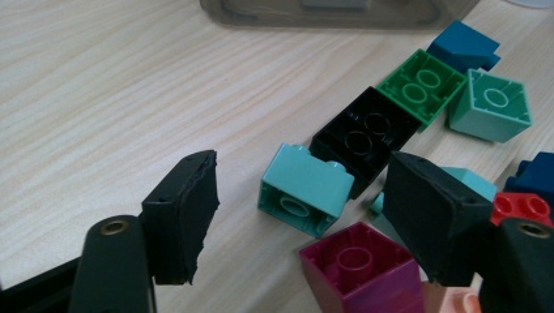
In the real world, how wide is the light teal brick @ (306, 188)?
around 3.1 centimetres

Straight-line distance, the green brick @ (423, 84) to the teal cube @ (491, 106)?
around 4.0 centimetres

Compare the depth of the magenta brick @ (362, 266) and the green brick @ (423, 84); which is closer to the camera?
the magenta brick

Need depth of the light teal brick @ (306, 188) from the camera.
around 10.4 centimetres

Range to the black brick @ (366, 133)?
around 13.4 centimetres

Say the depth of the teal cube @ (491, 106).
around 15.3 centimetres

